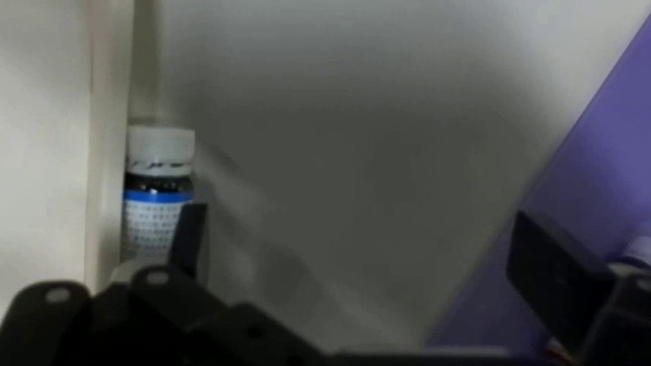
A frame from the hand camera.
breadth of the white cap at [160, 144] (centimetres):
2
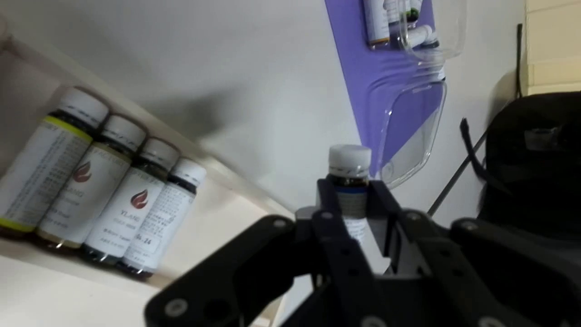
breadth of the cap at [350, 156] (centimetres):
2
